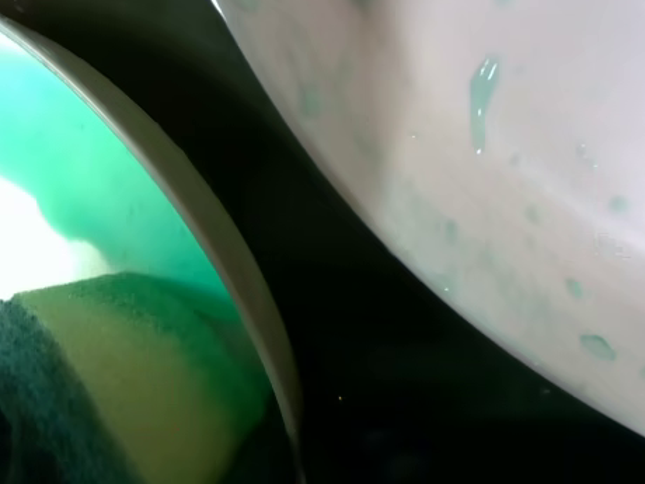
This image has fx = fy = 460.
Looking at the point at <122, 275> and the point at <138, 383>, the camera sits closer to the point at <138, 383>.
Relative to the camera, the point at <136, 66> sits at a depth of 3.4 inches.
The point at <107, 44> has a depth from the camera of 3.4 inches.
The camera sees the point at <363, 358> at a depth of 3.6 inches.
